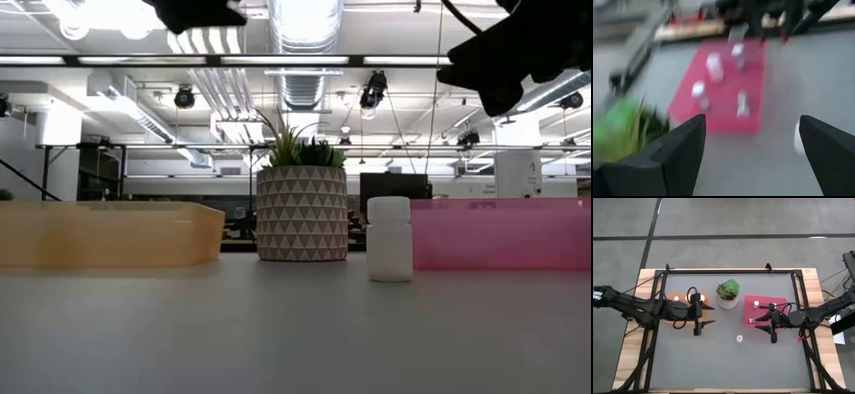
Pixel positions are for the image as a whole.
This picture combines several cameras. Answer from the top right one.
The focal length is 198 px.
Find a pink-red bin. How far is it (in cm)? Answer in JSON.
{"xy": [721, 98], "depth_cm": 46.9}
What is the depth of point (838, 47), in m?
0.528
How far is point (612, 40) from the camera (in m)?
2.699
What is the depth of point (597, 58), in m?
2.425
